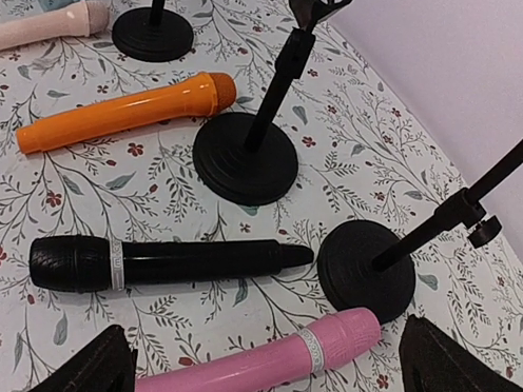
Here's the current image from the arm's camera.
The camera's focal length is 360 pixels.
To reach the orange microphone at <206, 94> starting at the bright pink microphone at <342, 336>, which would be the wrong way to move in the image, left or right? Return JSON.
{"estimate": "right"}
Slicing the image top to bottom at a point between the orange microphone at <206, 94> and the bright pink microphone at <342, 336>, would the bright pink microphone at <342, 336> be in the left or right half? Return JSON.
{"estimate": "right"}
